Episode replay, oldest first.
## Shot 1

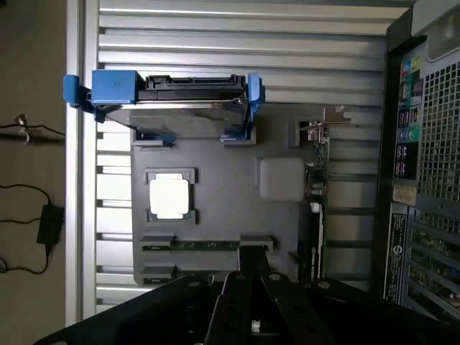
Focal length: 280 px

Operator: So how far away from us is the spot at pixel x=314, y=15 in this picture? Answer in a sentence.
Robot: I'd estimate 12.6 inches.
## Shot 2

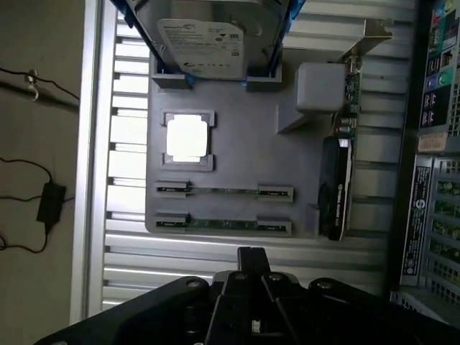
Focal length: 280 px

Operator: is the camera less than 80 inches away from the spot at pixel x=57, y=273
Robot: Yes.
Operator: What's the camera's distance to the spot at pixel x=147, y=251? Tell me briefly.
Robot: Estimated at 13.0 inches.
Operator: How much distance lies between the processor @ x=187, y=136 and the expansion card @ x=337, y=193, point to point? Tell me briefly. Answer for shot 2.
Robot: About 6.2 inches.
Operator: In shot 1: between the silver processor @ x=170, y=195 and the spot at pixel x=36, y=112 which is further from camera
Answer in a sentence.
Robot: It would be the spot at pixel x=36, y=112.
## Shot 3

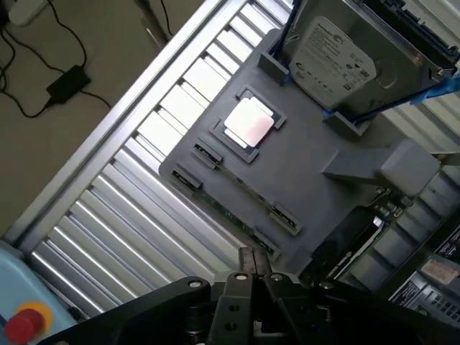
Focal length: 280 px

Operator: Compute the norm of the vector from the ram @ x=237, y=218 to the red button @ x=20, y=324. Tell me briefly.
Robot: Best guess: 9.1 inches.
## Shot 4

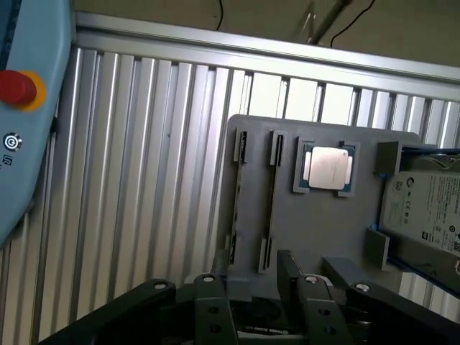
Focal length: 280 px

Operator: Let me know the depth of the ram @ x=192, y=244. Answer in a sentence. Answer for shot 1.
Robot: That's 12.4 inches.
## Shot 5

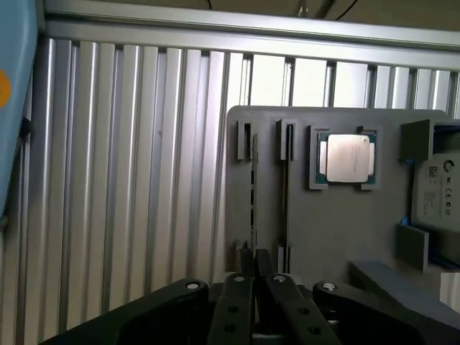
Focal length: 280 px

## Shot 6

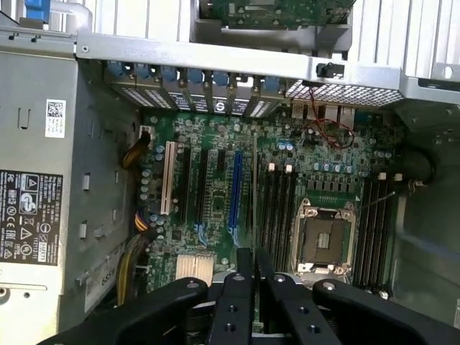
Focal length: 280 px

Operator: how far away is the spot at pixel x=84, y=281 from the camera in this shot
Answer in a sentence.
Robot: The camera is 9.2 inches from the spot at pixel x=84, y=281.
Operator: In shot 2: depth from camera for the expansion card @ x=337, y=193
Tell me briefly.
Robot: Looks like 9.5 inches.
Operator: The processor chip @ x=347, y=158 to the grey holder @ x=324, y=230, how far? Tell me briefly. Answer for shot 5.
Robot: About 2.7 inches apart.
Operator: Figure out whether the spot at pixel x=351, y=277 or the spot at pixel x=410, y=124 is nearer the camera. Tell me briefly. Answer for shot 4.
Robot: Should be the spot at pixel x=351, y=277.
